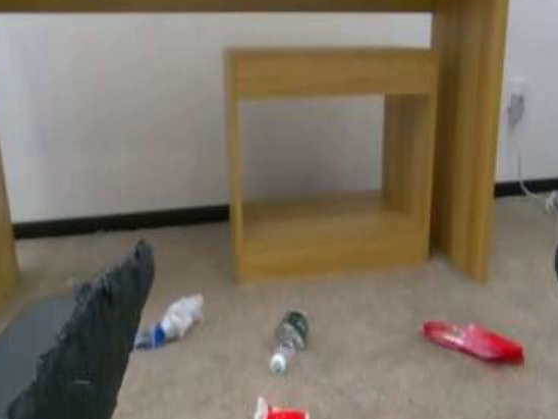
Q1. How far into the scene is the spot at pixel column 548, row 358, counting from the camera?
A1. It's 1032 millimeters away.

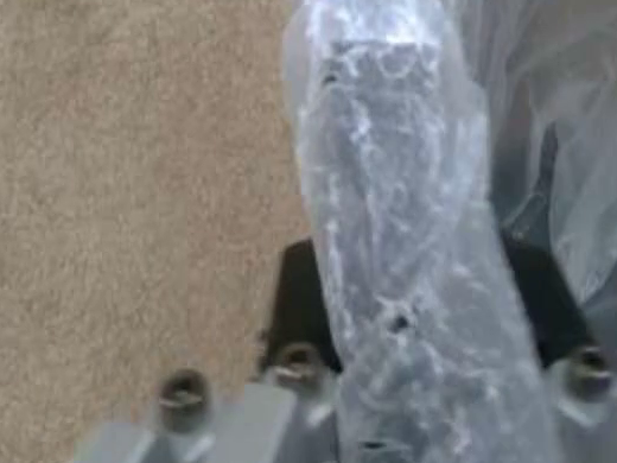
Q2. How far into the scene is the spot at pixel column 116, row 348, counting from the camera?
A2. It's 338 millimeters away.

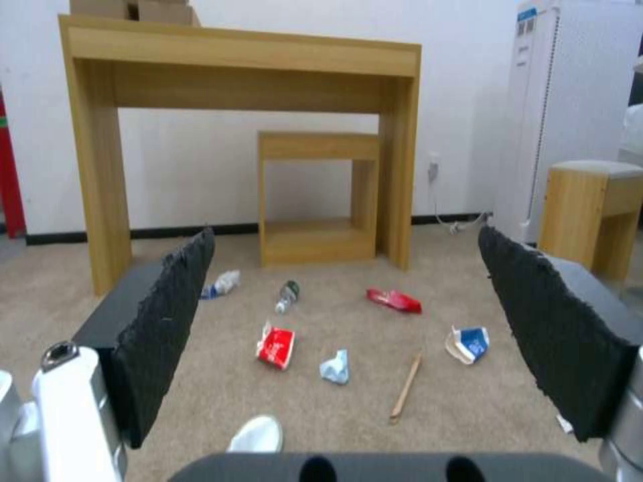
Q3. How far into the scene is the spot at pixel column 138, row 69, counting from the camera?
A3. It's 1455 millimeters away.

